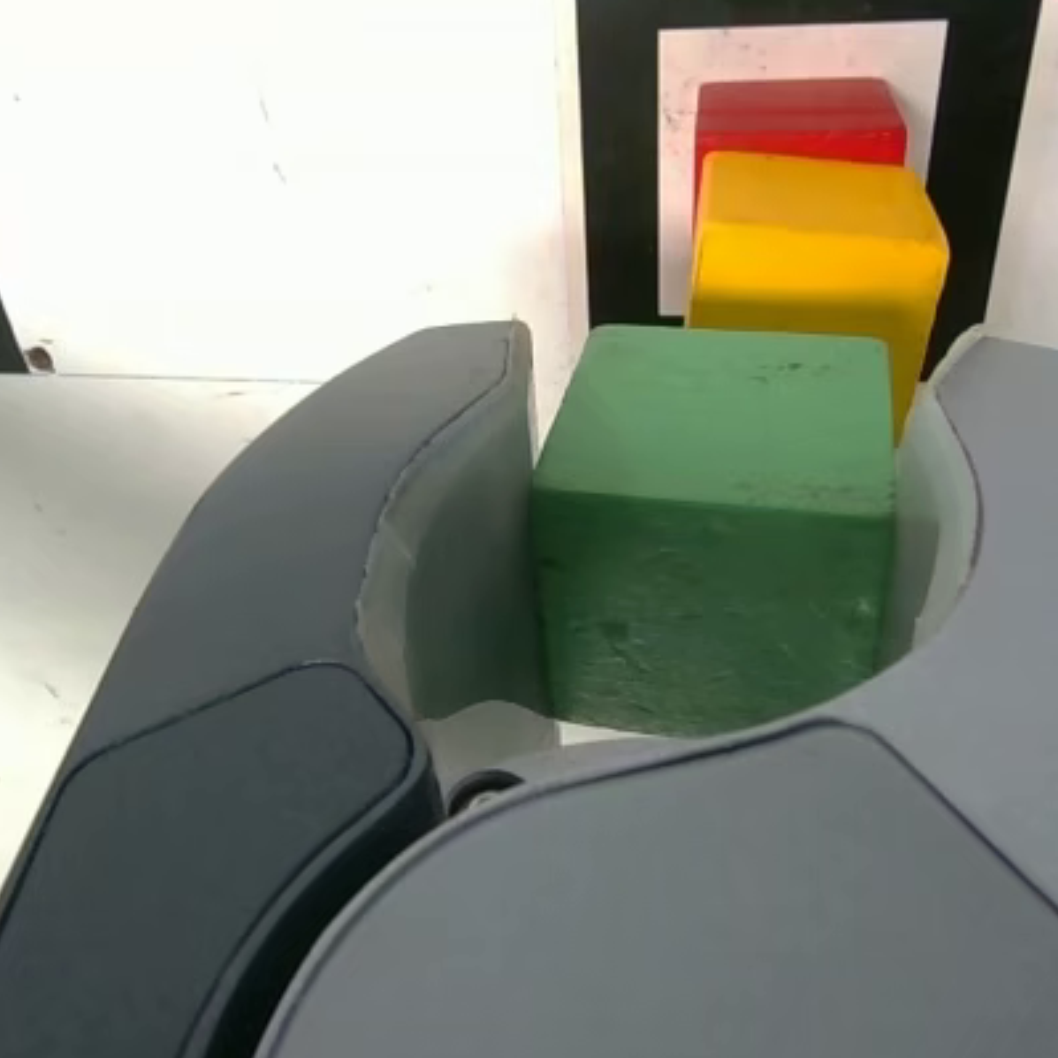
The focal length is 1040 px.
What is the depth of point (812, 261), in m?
0.166
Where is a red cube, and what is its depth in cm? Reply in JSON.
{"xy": [841, 120], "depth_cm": 20.3}
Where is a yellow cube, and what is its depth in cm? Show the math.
Location: (812, 247)
Opposite edges: (696, 266), (934, 306)
Apparent size = √((934 − 696)² + (306 − 266)²) = 241 px
Physical size ≈ 3.8 cm
Depth = focal length × physical size ÷ apparent size = 1040 × 3.8 ÷ 241 = 16.4 cm
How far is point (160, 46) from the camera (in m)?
0.248
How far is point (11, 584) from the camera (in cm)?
35.9
